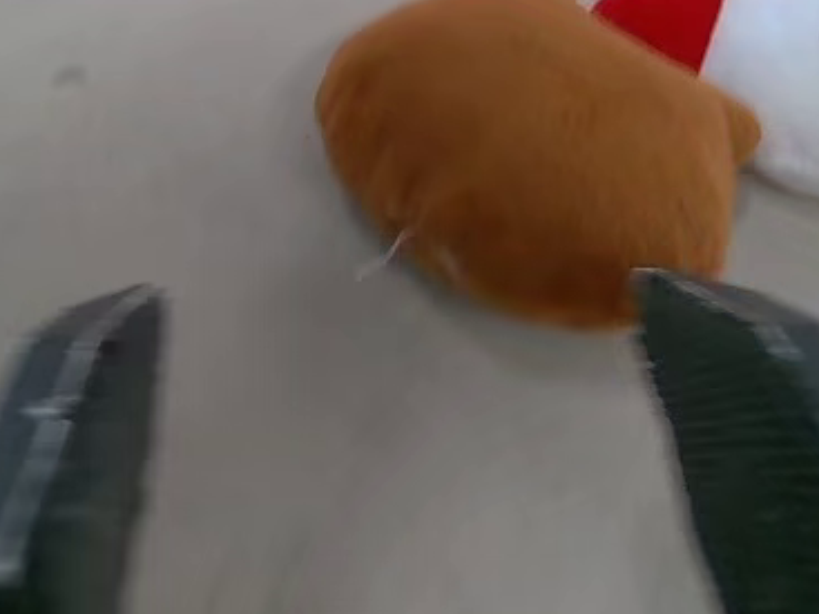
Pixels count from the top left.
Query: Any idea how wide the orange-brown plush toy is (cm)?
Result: 9.3 centimetres
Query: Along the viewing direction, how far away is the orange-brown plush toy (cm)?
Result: 17.0 centimetres
